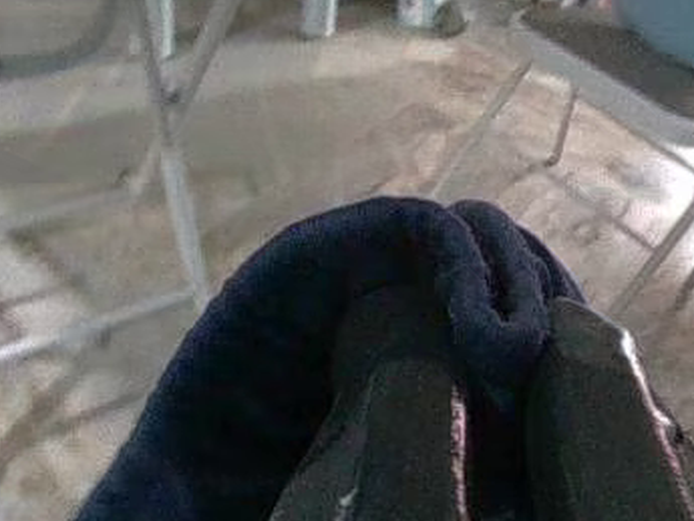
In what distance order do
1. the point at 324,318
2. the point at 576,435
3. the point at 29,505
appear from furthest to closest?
the point at 29,505, the point at 324,318, the point at 576,435

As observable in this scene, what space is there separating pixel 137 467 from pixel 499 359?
59 millimetres

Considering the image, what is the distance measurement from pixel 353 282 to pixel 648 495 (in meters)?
0.045

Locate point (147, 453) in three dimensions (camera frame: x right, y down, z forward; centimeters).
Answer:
(-2.6, 2.5, 11.0)

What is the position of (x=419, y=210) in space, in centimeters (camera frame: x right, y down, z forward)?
(0.8, -0.6, 9.2)

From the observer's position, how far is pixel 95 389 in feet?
3.508

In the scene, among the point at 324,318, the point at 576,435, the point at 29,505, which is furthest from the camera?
the point at 29,505

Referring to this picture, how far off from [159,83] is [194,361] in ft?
2.978

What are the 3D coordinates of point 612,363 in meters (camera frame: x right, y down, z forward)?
(0.024, 0.009, 0.071)

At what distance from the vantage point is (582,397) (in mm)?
66

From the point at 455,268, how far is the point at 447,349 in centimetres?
1.1

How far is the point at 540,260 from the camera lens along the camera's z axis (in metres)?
0.091

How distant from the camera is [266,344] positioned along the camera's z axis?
103 mm

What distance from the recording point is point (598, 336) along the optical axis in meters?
0.074

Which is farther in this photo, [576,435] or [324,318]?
[324,318]

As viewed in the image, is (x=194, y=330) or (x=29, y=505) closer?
(x=194, y=330)

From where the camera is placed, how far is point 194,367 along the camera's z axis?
106 millimetres

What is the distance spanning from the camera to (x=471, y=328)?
7.5 cm

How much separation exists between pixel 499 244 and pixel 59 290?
117.6 cm

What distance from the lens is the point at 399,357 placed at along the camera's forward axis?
7.4 cm

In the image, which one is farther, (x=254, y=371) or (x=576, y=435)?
(x=254, y=371)

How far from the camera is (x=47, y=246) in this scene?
4.102 feet

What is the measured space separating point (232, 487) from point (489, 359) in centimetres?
4.8
